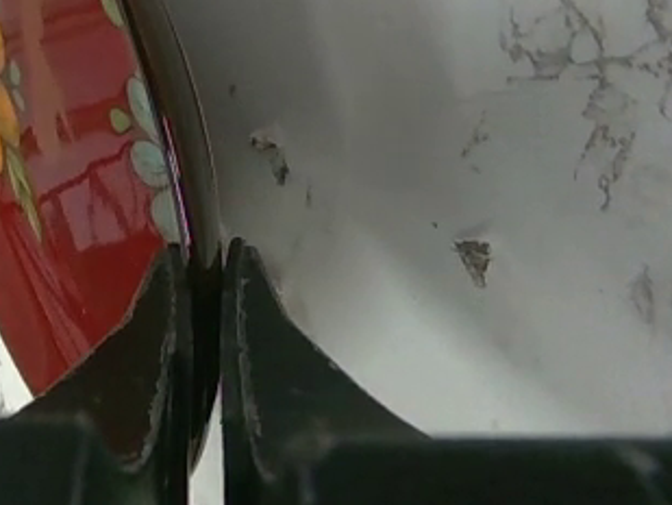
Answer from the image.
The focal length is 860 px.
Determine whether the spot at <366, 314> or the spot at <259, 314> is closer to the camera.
the spot at <259, 314>
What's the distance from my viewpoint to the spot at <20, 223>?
8.1 in
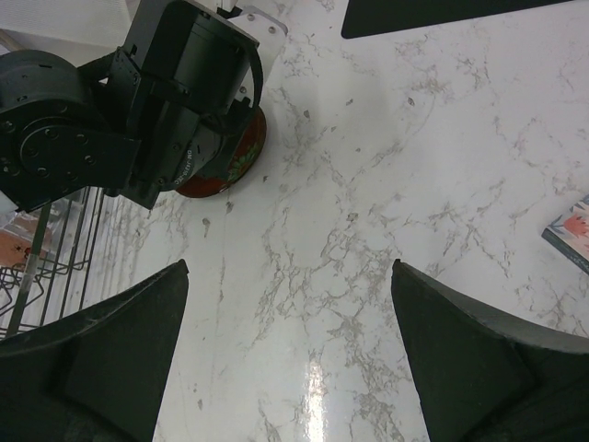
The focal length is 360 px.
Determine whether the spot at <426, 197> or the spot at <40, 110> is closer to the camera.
the spot at <40, 110>
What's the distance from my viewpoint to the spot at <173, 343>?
5.2 in
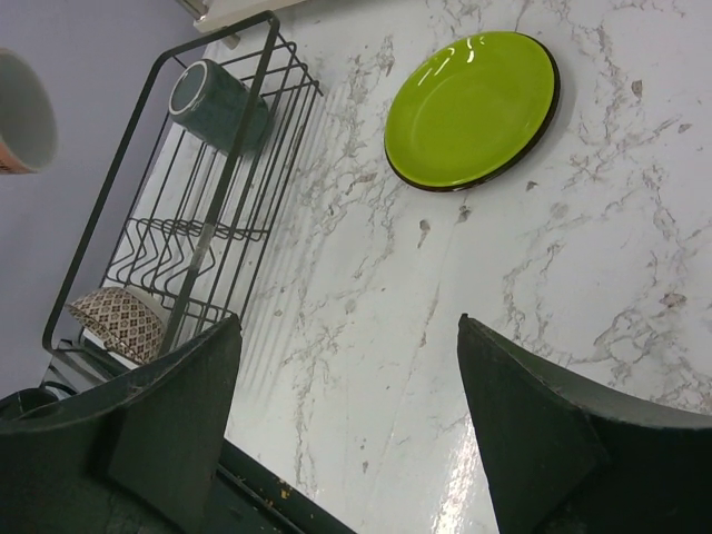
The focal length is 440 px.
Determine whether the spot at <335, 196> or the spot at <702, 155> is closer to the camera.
the spot at <702, 155>
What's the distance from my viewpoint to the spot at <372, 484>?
13.4 in
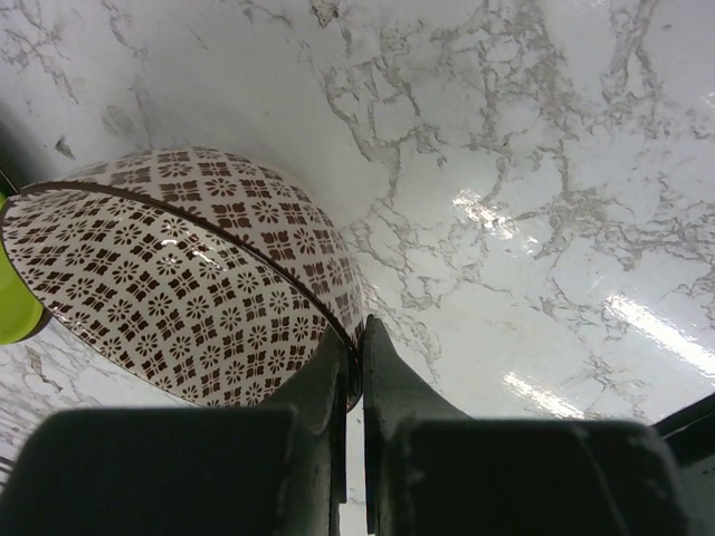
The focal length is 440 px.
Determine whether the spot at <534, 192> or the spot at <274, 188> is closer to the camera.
the spot at <274, 188>
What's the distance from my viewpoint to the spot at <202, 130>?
6.6 in
